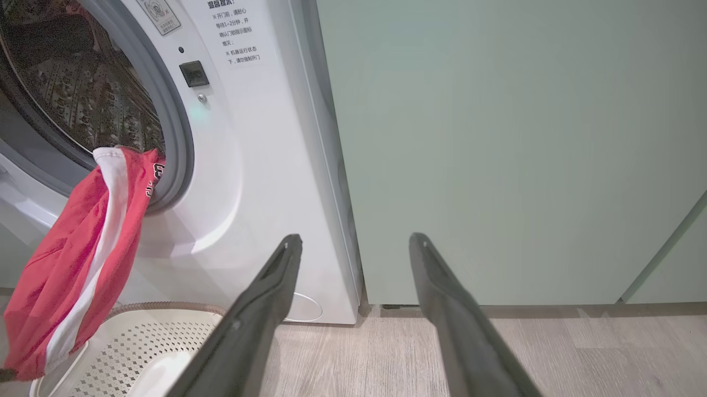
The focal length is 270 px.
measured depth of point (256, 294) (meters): 0.079
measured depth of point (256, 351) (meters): 0.066
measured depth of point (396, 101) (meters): 0.263
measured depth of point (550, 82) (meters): 0.239
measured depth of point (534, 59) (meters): 0.228
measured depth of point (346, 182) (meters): 0.354
